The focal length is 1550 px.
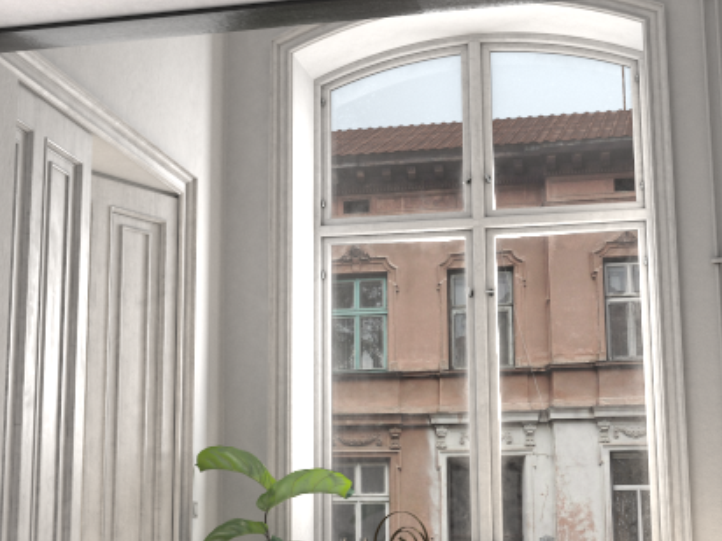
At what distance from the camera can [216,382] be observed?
7.80 metres

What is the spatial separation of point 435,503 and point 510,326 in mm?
992

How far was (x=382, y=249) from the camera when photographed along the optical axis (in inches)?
331

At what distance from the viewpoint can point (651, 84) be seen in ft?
25.3

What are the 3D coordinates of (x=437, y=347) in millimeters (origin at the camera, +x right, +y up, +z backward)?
(395, -403, -8231)

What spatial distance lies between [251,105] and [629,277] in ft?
7.03

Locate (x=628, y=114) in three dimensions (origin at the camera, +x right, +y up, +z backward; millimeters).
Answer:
(1389, 817, -8250)

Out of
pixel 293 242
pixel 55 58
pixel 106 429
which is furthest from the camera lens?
pixel 293 242

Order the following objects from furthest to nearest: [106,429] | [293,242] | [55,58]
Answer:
[293,242]
[106,429]
[55,58]

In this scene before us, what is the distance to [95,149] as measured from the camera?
6593 mm

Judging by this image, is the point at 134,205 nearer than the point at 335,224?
Yes

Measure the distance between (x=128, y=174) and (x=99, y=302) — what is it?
0.61m

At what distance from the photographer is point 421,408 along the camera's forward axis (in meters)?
8.19

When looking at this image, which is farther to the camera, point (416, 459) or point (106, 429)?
point (416, 459)

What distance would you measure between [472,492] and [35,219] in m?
3.19

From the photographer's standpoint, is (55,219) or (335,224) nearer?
(55,219)

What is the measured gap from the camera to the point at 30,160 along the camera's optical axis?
225 inches

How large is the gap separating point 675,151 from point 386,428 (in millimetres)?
2047

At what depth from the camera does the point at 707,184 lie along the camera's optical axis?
759 cm

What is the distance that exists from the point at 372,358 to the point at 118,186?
191cm

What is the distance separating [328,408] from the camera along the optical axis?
8.27 meters

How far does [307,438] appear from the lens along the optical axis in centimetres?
809

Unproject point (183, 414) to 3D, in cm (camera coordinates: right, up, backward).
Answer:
(-83, -67, -724)
